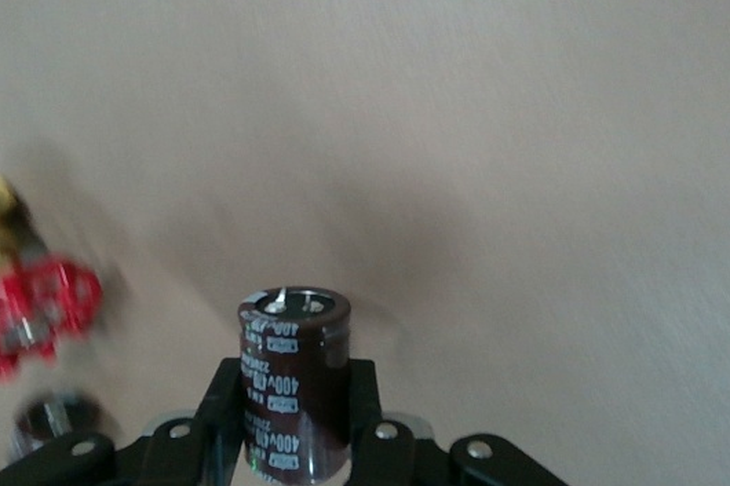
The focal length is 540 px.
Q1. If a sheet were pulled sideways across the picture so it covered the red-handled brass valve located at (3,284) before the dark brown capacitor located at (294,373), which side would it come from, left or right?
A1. Left.

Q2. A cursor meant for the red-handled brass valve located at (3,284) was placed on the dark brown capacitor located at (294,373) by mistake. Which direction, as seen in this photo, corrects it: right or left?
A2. Left.

